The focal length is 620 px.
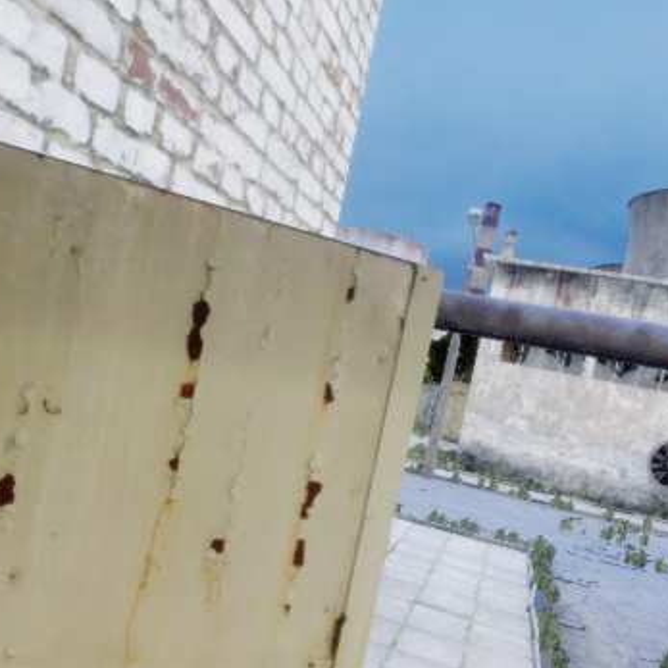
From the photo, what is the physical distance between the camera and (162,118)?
410cm

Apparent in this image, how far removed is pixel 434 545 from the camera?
1440cm

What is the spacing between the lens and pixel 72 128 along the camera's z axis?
133 inches

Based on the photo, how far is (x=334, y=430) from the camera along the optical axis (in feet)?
7.30

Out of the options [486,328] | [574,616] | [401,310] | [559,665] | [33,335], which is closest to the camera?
[33,335]

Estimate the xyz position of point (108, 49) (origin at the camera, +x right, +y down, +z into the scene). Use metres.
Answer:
(-1.23, -1.53, 3.56)

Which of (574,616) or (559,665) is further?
(574,616)

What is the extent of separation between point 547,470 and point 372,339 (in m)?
27.5

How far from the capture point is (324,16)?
624 cm

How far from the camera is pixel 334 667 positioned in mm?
2255

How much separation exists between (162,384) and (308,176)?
4.88 metres

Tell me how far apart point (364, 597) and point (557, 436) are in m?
27.2

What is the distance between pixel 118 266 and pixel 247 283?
407 mm

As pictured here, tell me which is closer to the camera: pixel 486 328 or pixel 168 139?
pixel 168 139

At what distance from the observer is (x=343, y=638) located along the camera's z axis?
227cm

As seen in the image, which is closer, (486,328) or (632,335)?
(632,335)

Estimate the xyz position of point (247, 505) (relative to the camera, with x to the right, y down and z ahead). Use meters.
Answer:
(-0.30, 0.61, 2.11)

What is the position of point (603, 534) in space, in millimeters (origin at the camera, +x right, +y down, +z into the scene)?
(8702, 6510, 19224)

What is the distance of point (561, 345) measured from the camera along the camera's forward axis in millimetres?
9658

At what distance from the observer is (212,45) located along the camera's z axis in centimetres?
451

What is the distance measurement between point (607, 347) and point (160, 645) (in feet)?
28.7

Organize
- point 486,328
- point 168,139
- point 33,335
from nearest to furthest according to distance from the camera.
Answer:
point 33,335 < point 168,139 < point 486,328

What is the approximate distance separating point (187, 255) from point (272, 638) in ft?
4.57
